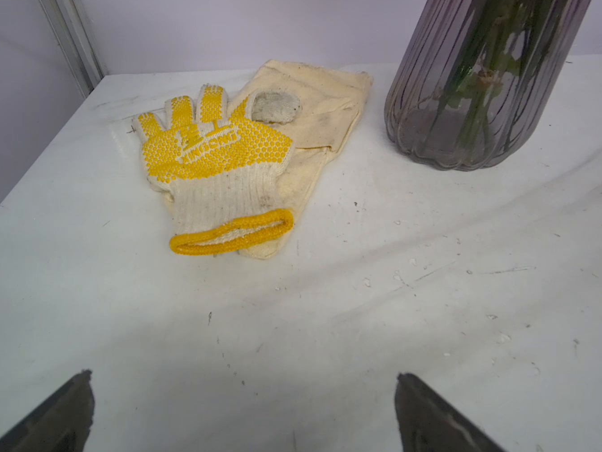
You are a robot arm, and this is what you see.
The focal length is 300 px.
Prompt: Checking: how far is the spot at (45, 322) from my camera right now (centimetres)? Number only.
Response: 16.1

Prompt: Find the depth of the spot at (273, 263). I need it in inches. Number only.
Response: 7.8

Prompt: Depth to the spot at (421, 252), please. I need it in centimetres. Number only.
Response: 20.9

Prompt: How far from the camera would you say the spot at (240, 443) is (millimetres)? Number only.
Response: 137

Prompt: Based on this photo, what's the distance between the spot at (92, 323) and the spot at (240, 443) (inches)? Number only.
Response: 4.2

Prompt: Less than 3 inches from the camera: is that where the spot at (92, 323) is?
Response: No.

